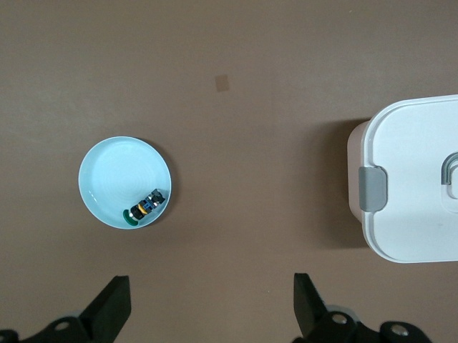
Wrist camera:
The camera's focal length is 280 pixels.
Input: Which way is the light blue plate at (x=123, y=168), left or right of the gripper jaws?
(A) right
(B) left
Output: B
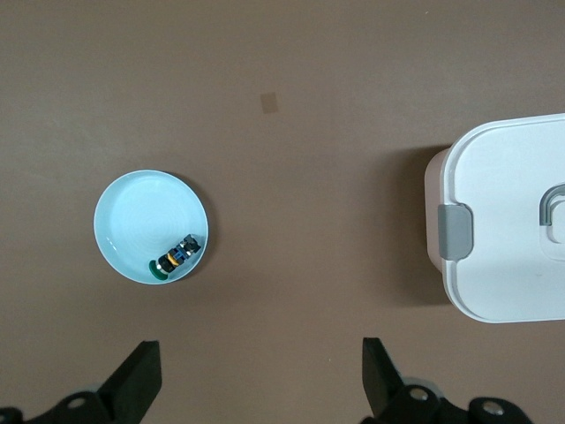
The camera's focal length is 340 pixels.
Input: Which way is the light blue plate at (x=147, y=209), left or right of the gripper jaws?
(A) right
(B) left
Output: B
